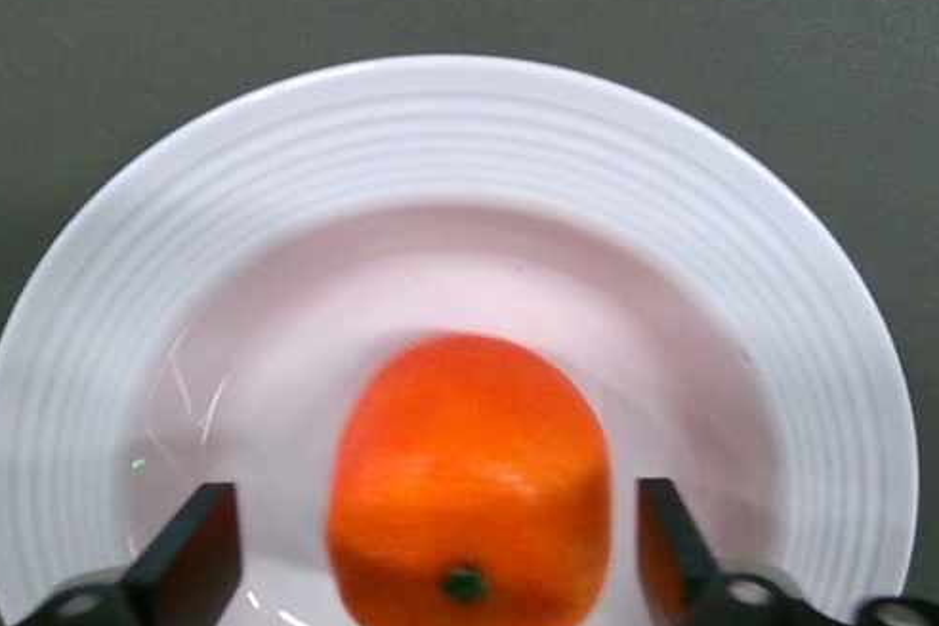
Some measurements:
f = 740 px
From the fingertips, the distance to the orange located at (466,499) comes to 4cm.
